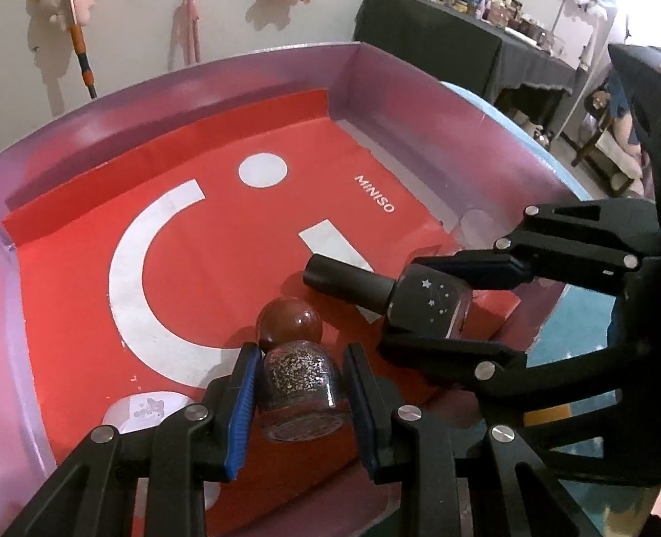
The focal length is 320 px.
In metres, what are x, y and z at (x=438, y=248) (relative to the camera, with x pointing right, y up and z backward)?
(0.066, 0.012, -0.184)

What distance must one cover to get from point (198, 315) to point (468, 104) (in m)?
0.205

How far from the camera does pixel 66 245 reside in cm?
14.3

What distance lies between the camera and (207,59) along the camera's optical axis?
0.913 metres

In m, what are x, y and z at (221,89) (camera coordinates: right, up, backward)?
(-0.069, 0.119, -0.176)

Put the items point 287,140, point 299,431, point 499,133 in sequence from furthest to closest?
point 287,140 > point 499,133 > point 299,431

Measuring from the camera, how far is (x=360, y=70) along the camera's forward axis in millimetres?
225

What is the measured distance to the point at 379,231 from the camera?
0.185m

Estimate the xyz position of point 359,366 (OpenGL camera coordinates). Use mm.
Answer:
(10, -32, -100)

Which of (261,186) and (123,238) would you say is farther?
(261,186)

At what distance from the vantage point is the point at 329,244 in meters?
0.175

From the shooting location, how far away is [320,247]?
0.173 meters

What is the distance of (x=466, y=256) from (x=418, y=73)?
0.145m

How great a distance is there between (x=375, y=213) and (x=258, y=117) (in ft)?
0.354

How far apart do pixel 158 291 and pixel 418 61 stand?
50.03 inches

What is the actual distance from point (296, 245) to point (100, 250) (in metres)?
0.116

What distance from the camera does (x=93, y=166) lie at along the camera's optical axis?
0.150m

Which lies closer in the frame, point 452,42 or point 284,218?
point 284,218

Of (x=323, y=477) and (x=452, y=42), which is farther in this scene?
(x=452, y=42)

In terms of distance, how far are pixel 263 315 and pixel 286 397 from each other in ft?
0.119

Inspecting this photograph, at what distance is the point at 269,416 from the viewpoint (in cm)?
8.8

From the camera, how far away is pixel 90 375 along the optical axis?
0.365ft

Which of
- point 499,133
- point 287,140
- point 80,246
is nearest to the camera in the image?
point 80,246
